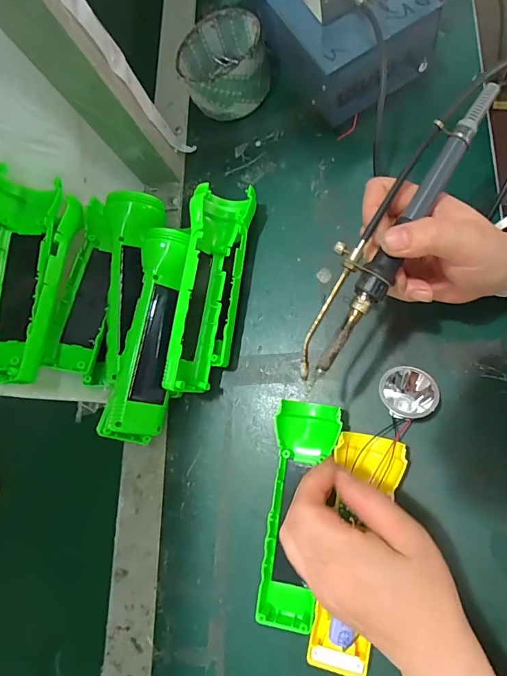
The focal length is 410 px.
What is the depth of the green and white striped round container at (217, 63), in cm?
41.0
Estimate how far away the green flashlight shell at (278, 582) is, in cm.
32.6
